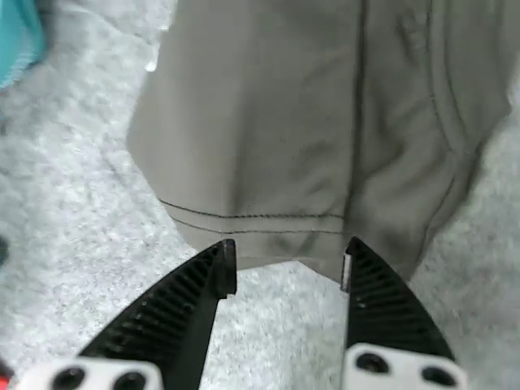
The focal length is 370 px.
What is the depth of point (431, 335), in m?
0.08
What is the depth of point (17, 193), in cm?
18.8
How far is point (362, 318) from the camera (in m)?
0.09
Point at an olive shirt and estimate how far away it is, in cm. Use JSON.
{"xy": [284, 121], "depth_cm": 14.7}
